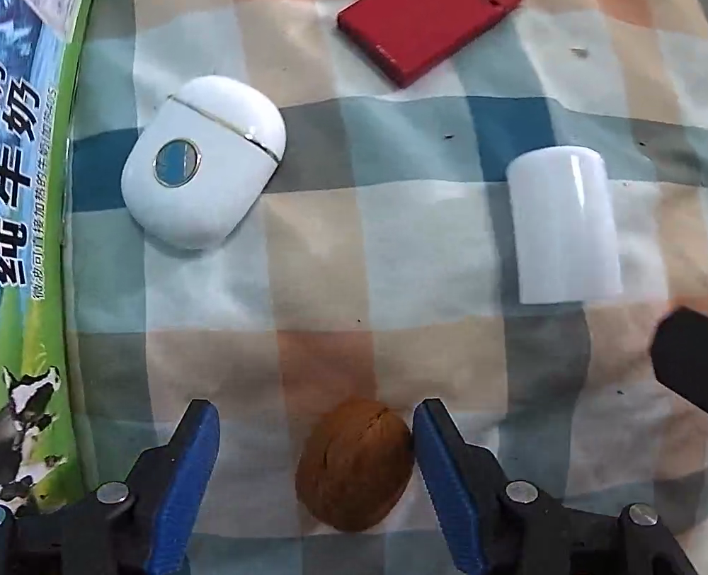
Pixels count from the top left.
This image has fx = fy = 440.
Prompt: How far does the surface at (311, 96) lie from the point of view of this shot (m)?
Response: Its depth is about 0.141 meters.

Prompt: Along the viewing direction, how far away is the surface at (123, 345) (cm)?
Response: Close to 13.7 centimeters.

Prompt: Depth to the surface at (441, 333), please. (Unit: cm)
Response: 13.9 centimeters, roughly.

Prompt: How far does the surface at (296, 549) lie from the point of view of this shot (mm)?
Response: Approximately 133 millimeters.

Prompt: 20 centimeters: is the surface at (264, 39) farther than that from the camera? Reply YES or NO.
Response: NO.

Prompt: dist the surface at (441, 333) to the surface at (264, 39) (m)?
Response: Around 0.123 meters, point to point.

